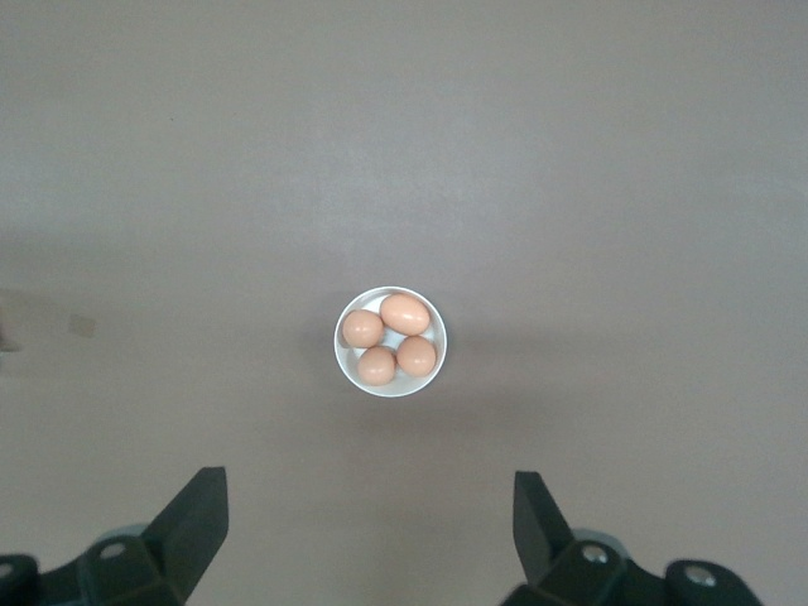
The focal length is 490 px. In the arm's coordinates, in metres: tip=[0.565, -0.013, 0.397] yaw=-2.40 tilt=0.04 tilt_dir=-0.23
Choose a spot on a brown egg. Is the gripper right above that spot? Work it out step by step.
Brown egg: pixel (405, 314)
Going straight down, the gripper lands at: (402, 333)
Gap right in the image ≈ 0.004 m
Gap up in the image ≈ 0.021 m
Image right, in the arm's axes = (cos(yaw), sin(yaw)) = (cos(-2.40), sin(-2.40)) = (-0.737, -0.675)
Image up, in the arm's axes = (-sin(yaw), cos(yaw)) = (0.675, -0.737)
Move = gap right × image right + gap up × image up = 0.004 × (-0.737, -0.675) + 0.021 × (0.675, -0.737) = (0.011, -0.018) m
New position = tip + move = (0.565, -0.013) + (0.011, -0.018) = (0.576, -0.031) m
Length of the move = √(0.011² + (-0.018)²) = 0.021 m
Lined up (within 0.02 m)? 0.021 ≥ 0.02, so no
